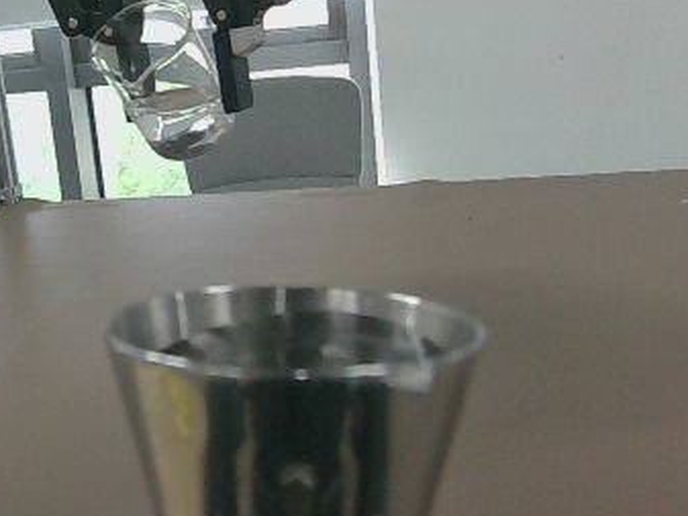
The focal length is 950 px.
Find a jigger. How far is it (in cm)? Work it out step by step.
Location: (292, 410)
Edges: (143, 466), (441, 466)
Apparent span = 441 − 143 = 298 px
Physical span ≈ 5.1 cm
Depth = focal length × physical span ÷ apparent span = 950 × 5.1 ÷ 298 = 16.3 cm
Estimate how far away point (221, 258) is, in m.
0.990
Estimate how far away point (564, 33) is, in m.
2.183
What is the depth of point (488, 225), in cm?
100.3
